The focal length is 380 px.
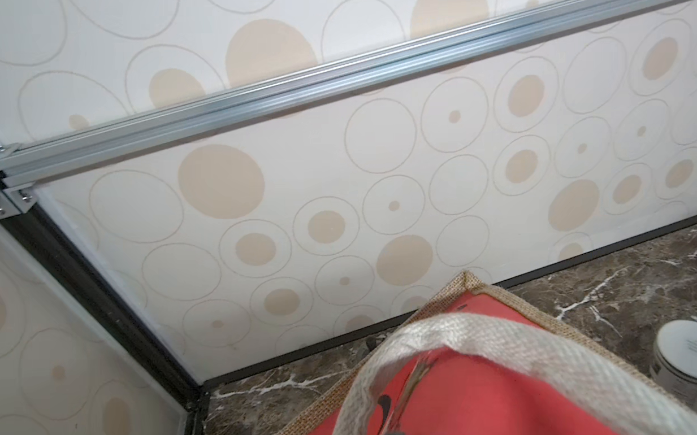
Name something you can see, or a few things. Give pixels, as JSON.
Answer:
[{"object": "rope handle", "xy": [486, 341]}]

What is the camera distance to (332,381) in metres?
0.631

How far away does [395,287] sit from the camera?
697 millimetres

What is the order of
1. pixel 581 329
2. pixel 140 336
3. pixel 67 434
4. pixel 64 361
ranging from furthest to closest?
pixel 140 336
pixel 581 329
pixel 64 361
pixel 67 434

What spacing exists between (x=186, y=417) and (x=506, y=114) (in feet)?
2.397

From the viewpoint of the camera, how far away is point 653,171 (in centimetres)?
64.2

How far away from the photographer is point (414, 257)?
0.669 metres

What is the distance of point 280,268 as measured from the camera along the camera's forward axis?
2.098ft

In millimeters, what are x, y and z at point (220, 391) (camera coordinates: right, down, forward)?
(-215, 284, 681)

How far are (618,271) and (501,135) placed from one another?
34.5cm

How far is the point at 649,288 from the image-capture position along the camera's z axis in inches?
23.06

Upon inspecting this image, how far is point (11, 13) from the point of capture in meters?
0.434

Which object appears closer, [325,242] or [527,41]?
[527,41]

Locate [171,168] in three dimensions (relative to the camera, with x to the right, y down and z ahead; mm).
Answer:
(-219, -56, 530)

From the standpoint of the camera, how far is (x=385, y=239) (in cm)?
64.1

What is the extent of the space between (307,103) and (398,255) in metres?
0.285

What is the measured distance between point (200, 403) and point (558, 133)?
747mm

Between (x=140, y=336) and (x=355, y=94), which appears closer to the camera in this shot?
(x=355, y=94)
